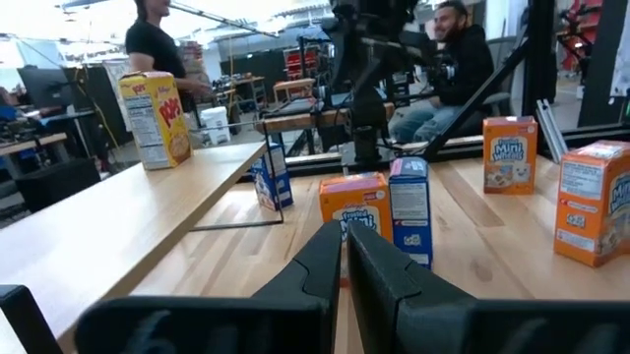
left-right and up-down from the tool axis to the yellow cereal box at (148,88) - left 224 mm and up 28 mm
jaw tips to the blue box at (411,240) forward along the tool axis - 219 mm
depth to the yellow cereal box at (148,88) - 398 mm
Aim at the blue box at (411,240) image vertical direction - down
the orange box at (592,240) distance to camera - 337 mm
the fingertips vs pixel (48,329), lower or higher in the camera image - higher
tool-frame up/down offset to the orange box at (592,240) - down 121 mm
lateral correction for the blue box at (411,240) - right 96 mm
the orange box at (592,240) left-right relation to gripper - right
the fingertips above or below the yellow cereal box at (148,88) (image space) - below
